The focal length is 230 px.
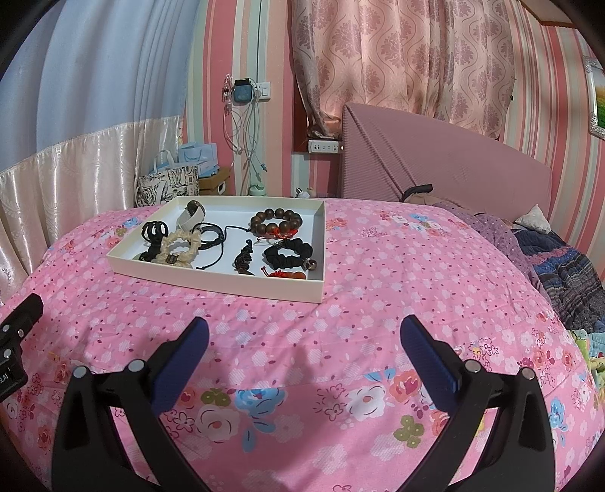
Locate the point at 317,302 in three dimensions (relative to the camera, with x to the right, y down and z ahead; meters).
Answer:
(0.017, 0.063, 0.263)

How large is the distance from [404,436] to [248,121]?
1.18 m

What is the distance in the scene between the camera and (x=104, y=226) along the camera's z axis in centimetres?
39.7

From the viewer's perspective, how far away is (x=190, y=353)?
0.256 feet

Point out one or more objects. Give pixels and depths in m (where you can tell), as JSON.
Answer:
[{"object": "white watch", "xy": [194, 213]}, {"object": "brown bead bracelet", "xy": [275, 223]}, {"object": "cream scrunchie", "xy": [180, 246], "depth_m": 0.353}, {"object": "black scrunchie", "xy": [289, 251]}, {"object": "shallow cream tray", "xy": [212, 279], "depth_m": 0.259}, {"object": "padded headboard", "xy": [434, 170], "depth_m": 1.018}]

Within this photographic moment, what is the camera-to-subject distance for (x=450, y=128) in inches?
37.59

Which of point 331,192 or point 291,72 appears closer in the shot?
point 291,72

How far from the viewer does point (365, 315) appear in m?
0.24

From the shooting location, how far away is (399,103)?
36.68 inches

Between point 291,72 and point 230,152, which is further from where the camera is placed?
point 230,152

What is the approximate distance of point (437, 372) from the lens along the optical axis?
6.3 centimetres

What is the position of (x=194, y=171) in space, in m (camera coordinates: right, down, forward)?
(-0.394, -0.279, 0.747)

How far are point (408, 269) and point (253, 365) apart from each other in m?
0.24

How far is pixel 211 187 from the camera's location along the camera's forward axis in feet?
2.85

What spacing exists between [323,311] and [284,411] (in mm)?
122

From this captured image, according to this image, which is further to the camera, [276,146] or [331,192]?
[331,192]

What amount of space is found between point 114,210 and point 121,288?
0.45 meters

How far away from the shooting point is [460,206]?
109.5 centimetres
